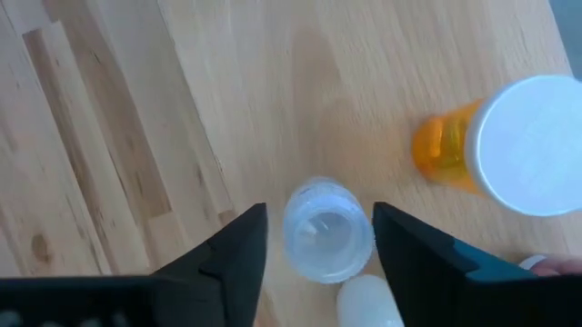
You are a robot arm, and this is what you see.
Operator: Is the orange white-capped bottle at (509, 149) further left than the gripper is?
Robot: No.
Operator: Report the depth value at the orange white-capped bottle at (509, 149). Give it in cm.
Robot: Approx. 9 cm.
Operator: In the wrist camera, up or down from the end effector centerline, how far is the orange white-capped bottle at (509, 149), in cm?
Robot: 3 cm up.
